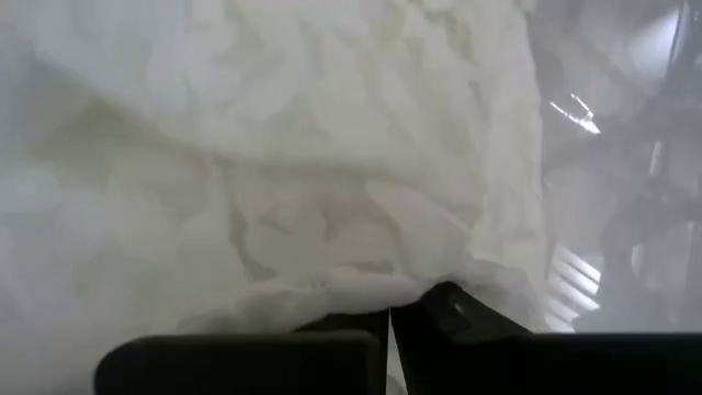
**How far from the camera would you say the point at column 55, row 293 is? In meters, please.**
Around 0.104 m.

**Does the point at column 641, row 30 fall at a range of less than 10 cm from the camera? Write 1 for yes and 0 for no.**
0

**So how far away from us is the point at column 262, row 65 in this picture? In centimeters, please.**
Around 13.4 cm.

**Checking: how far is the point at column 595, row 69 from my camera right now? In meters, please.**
Around 0.213 m.

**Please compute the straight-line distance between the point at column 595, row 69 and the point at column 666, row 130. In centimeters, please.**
Around 6.7 cm.

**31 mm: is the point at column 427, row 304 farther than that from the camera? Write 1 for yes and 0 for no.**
1

